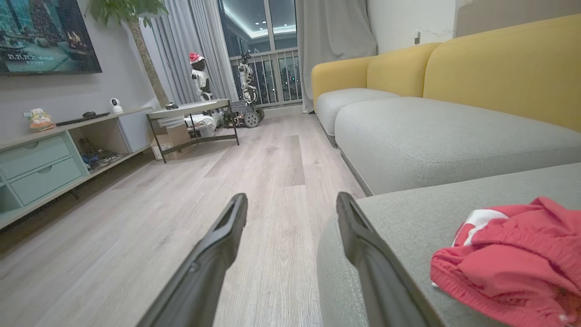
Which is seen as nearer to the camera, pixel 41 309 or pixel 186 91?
pixel 41 309

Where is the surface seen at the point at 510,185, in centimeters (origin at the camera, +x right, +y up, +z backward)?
(38.7, -3.6, -38.9)

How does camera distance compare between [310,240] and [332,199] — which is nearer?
[310,240]

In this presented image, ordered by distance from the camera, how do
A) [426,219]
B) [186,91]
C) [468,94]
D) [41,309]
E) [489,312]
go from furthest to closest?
[186,91], [468,94], [41,309], [426,219], [489,312]

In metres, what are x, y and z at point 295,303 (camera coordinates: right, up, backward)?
(0.016, -0.388, -0.634)

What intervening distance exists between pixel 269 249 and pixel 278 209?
26.5cm

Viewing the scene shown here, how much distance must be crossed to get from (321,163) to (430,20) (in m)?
1.496

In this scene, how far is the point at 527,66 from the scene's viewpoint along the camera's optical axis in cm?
78.5

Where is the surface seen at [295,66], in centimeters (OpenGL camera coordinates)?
(8.4, 153.9, -356.9)

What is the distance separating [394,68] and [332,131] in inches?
29.27

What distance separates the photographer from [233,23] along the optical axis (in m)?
3.393

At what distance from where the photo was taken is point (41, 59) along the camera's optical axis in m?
1.505

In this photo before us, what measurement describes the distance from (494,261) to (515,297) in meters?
0.026

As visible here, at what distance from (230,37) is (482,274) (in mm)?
3983

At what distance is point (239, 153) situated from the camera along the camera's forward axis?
6.711 feet

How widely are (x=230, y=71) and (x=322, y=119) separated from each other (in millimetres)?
2027

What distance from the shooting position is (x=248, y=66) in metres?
3.006

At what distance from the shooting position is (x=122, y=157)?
72.17 inches

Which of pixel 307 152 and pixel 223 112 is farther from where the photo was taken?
pixel 223 112

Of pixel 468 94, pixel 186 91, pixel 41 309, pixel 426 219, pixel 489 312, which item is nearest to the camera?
pixel 489 312

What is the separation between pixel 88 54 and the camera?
1.882 metres

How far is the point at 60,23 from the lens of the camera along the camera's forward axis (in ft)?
5.423

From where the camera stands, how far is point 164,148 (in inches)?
83.12
